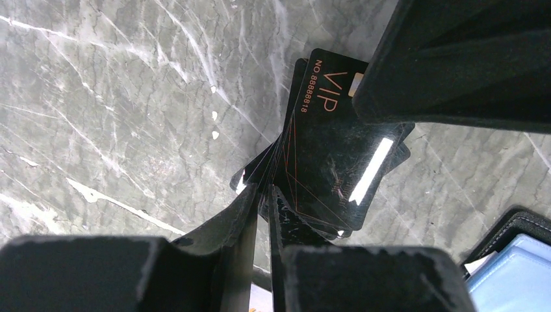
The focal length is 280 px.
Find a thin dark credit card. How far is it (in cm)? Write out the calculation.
Position in the image: (337, 149)
Endpoints: (288, 125), (392, 162)
Size in pixels = √((392 − 288)² + (162 − 125)²) = 110 px
True size ≈ 5.7 cm
Depth = focal length × true size / size in pixels = 280 × 5.7 / 110 = 14.5 cm
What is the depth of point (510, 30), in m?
0.063
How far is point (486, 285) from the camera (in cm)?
16.1
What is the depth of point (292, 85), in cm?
13.8
